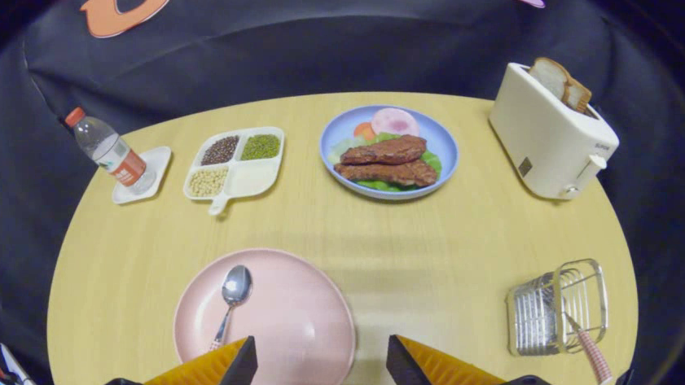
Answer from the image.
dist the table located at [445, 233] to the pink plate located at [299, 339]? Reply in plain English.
A string stretched from the table located at [445, 233] to the pink plate located at [299, 339] would measure 23.3 centimeters.
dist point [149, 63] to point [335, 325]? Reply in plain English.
A string stretched from point [149, 63] to point [335, 325] would measure 77.5 centimeters.
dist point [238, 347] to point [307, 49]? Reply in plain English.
A string stretched from point [238, 347] to point [307, 49] would measure 63.2 centimeters.
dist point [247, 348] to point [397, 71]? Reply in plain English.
A string stretched from point [247, 348] to point [397, 71] would measure 67.0 centimeters.
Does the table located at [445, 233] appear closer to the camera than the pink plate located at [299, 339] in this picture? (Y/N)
N
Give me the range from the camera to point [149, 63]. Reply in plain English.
In camera coordinates, point [149, 63] has a depth of 45.5 centimeters.
